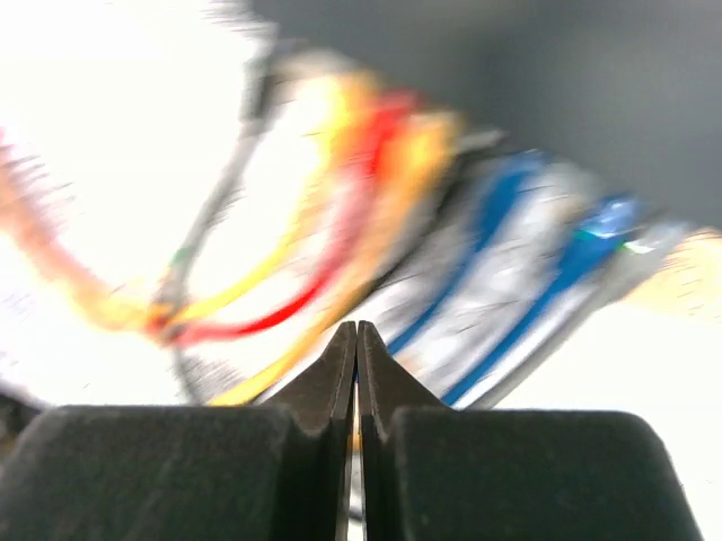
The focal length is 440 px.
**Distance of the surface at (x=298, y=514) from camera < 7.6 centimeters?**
yes

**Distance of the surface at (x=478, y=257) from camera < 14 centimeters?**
no

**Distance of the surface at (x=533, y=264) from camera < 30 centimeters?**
yes

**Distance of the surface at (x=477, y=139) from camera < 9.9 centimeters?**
no

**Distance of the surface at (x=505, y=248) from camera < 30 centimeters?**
yes

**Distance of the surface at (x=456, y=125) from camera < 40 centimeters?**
yes

